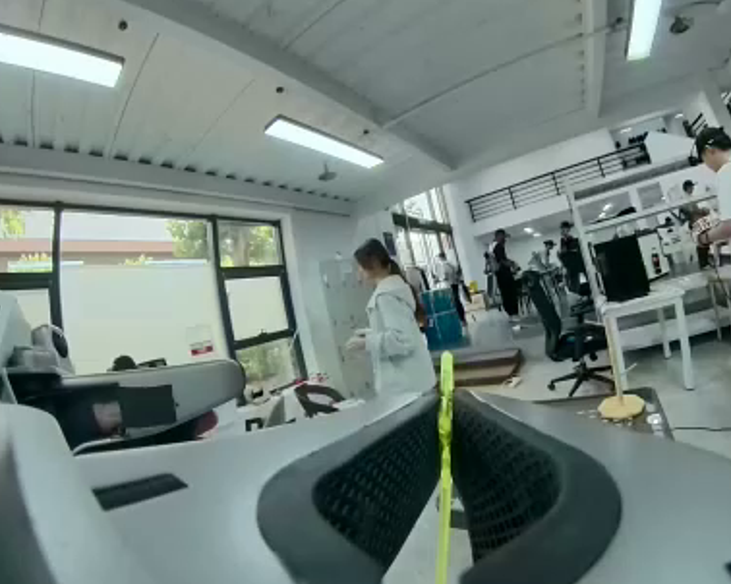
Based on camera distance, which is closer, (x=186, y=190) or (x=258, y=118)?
(x=258, y=118)

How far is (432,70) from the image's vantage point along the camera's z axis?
1.790 meters

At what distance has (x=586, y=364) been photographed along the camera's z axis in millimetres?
2115

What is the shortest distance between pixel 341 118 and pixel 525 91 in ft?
5.690

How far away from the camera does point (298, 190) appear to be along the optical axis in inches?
149.28

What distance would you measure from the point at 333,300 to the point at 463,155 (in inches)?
95.75

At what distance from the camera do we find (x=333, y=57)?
162.2 centimetres

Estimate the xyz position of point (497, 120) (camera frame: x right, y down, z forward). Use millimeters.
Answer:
(1330, -1831, 2533)

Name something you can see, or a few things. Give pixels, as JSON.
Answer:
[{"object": "star stick", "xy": [443, 515]}]

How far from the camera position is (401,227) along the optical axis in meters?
5.499

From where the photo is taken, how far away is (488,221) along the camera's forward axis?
529.2 centimetres

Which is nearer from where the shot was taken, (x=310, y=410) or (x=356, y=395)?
(x=310, y=410)

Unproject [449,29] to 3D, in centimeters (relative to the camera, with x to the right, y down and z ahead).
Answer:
(43.5, -169.3, 138.8)

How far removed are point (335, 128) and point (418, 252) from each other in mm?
3405

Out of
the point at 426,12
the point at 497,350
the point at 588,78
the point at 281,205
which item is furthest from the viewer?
the point at 281,205

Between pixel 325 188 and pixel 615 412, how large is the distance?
12.734 feet

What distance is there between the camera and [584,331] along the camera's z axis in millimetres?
1891

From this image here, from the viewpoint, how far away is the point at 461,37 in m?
1.451
